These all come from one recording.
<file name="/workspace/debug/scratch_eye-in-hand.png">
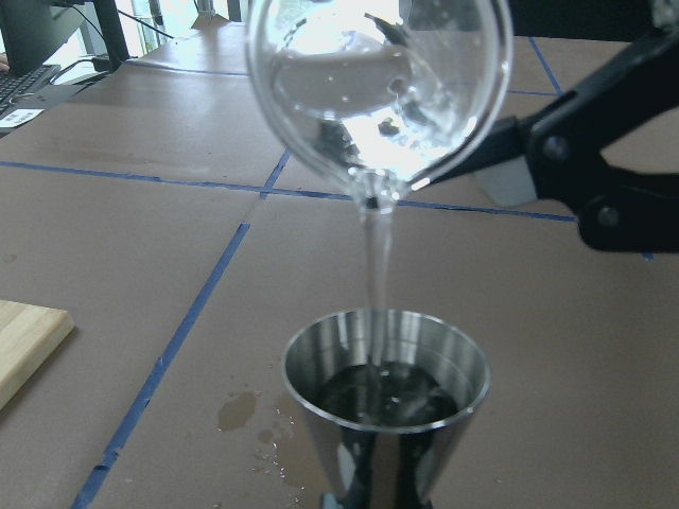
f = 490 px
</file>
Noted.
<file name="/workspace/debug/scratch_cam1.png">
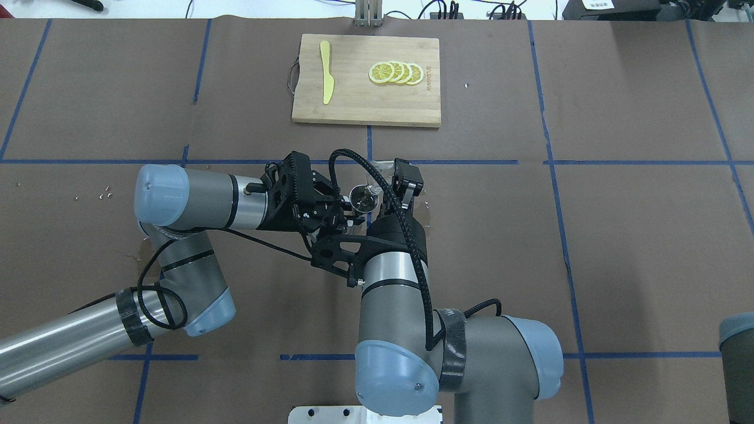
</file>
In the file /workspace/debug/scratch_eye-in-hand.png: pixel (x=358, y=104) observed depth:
5.2 in
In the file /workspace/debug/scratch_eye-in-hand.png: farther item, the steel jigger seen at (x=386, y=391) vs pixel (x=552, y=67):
pixel (x=552, y=67)
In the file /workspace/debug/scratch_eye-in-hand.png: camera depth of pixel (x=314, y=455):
12.2 in
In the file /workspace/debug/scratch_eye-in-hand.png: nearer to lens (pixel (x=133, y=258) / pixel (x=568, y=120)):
pixel (x=568, y=120)
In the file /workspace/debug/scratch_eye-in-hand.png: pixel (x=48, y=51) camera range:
34.1 in
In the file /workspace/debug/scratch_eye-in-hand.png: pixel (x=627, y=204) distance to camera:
4.7 in
